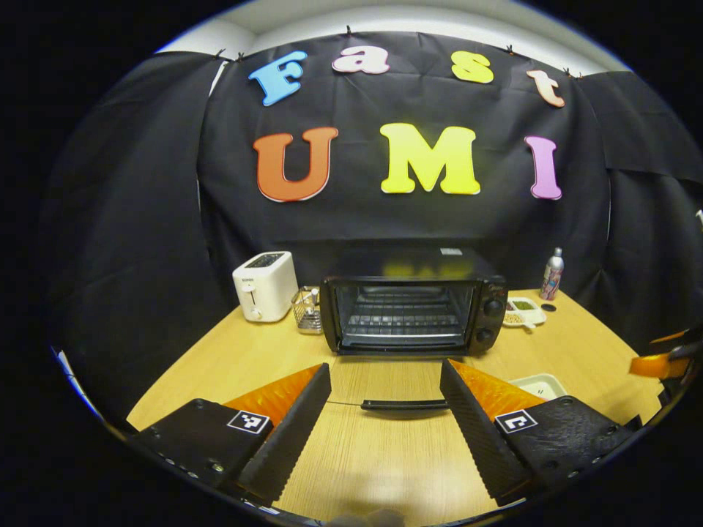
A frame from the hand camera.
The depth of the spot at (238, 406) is 8 centimeters.
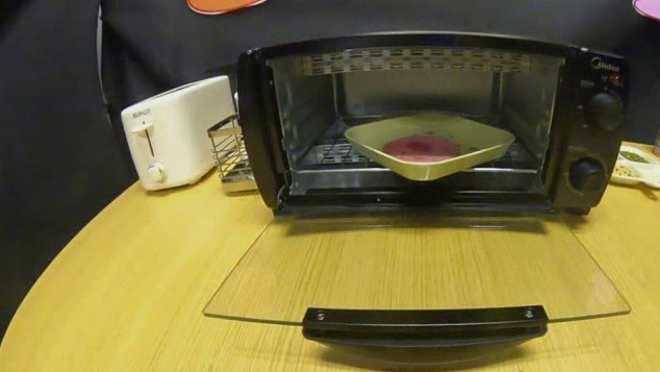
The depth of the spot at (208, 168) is 49 centimeters.
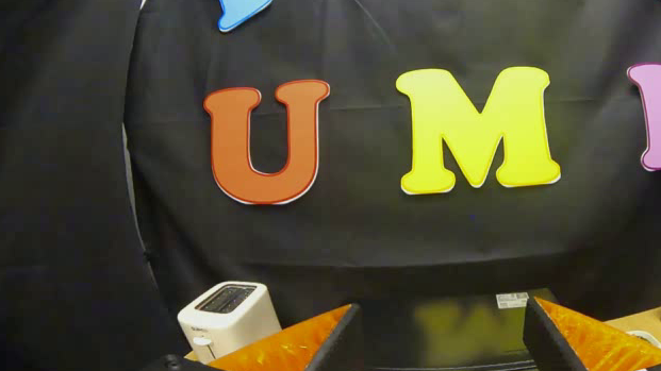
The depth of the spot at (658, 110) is 45 centimeters.
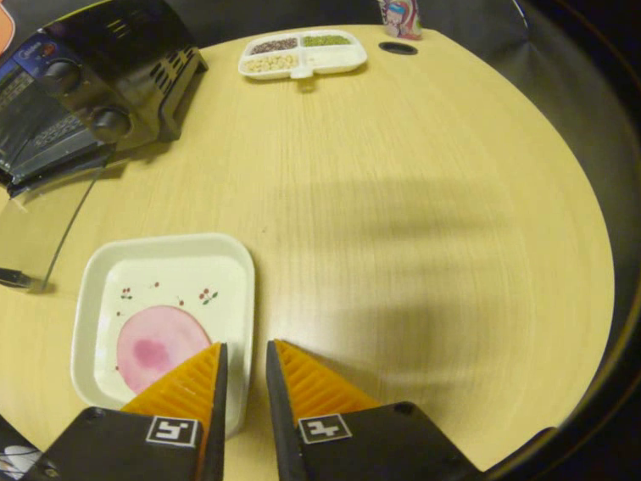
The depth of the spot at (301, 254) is 16 centimeters.
